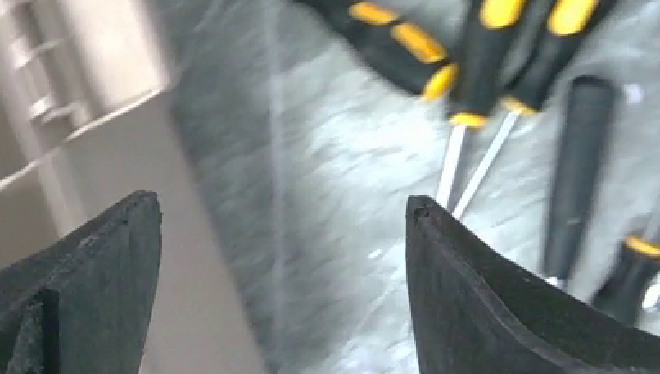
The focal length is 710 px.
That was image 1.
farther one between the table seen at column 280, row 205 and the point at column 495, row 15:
The table seen at column 280, row 205.
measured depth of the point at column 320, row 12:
30.3 cm.
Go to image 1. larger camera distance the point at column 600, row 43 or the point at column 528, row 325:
The point at column 600, row 43.
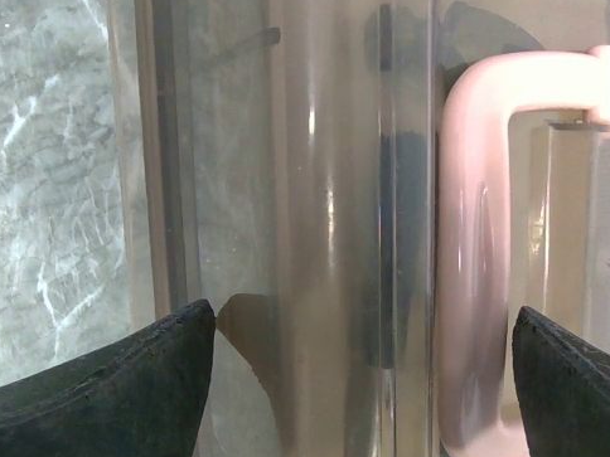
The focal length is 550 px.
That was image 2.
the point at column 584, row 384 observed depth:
8.8 cm.
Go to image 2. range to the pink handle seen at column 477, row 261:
12.5 cm.
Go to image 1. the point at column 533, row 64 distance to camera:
27.6 cm.
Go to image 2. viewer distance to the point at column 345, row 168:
11.6 cm.
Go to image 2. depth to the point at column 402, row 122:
11.9 cm.
